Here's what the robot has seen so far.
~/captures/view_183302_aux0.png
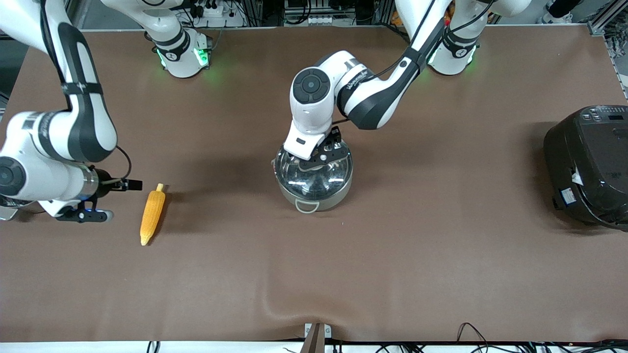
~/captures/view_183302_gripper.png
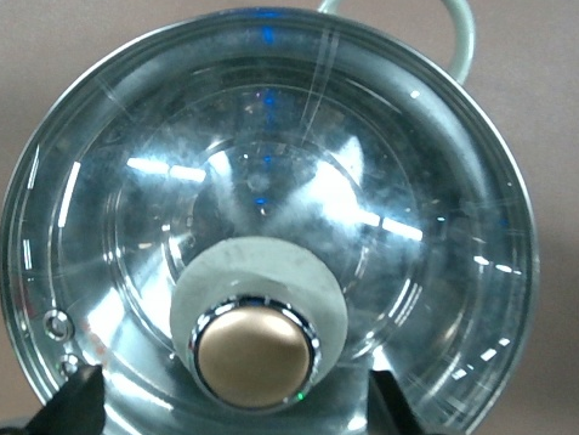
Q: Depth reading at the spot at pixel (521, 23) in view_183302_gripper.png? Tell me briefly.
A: Depth: 31.5 cm.
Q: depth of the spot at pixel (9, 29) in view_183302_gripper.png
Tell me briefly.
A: Maybe 30.9 cm.
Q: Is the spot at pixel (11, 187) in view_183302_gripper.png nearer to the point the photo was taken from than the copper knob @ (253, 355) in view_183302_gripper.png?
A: no
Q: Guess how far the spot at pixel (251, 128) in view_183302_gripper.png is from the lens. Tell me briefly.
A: 24.1 cm, roughly.
